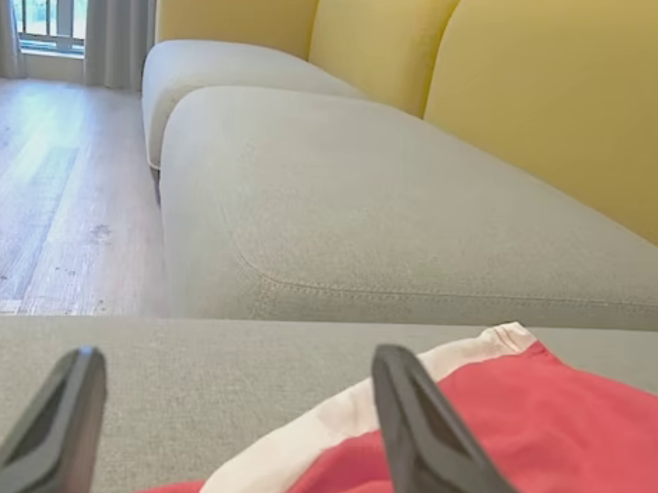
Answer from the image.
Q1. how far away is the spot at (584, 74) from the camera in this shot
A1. 116.0 cm

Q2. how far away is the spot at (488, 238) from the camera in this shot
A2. 74.6 cm

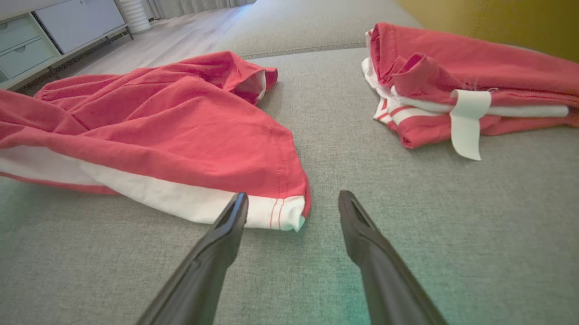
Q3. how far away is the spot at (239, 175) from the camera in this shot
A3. 14.5 cm

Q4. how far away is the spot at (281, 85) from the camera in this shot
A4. 26.2 cm

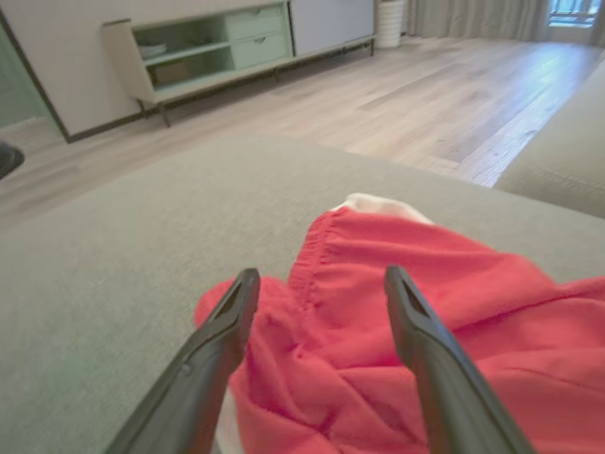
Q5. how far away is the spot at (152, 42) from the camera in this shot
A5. 177.4 cm

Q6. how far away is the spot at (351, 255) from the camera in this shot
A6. 18.4 cm

